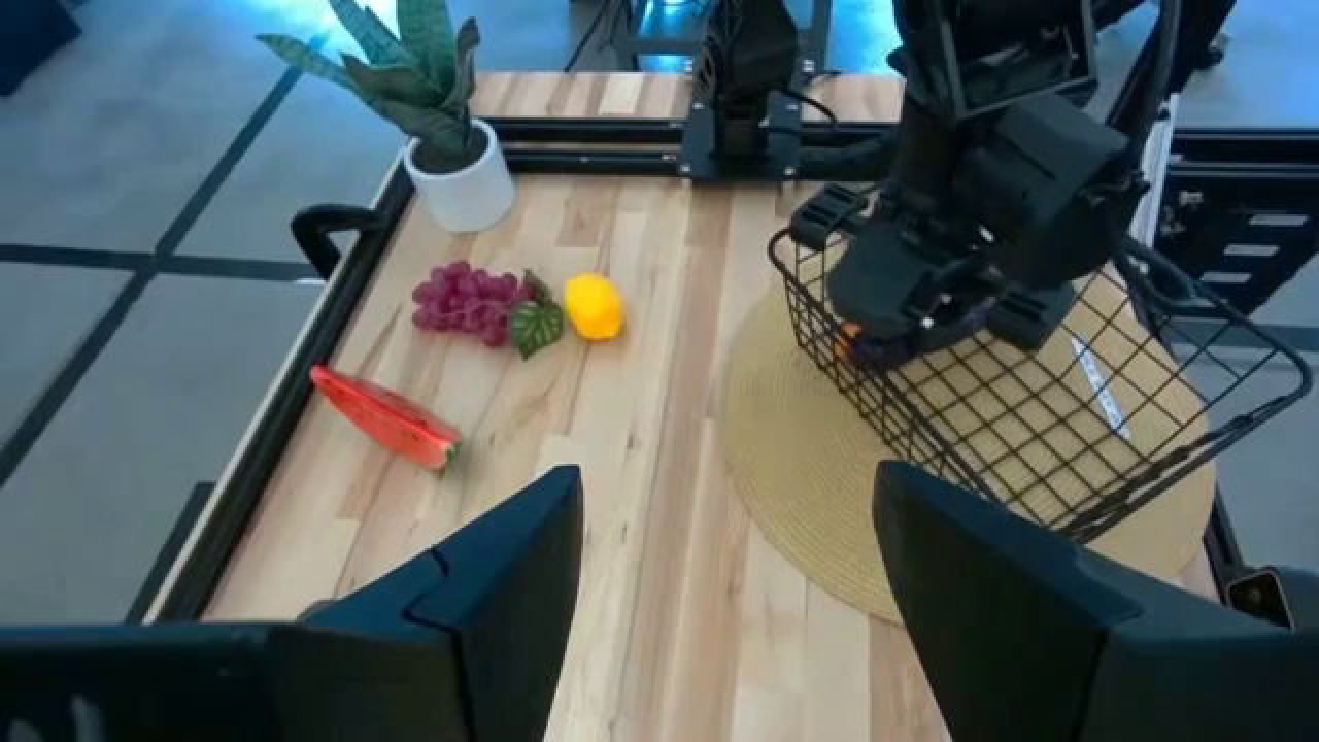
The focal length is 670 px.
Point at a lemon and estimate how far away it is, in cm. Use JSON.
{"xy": [592, 299], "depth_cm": 58.5}
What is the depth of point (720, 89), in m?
0.650
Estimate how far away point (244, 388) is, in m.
1.721
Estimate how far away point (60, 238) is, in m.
2.140
